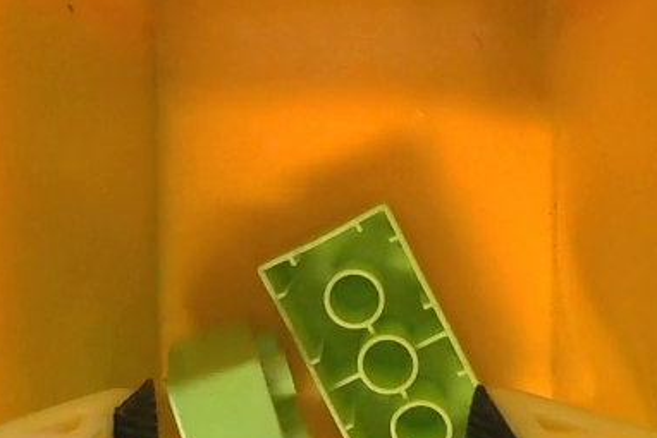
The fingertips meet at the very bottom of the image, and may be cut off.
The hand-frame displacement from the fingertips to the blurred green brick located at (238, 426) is 0.6 in left, 1.5 in down and 1.4 in forward.
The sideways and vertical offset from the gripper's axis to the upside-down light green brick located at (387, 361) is 0.7 in right and 1.2 in down.
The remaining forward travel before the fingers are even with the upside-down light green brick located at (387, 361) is 1.9 in.
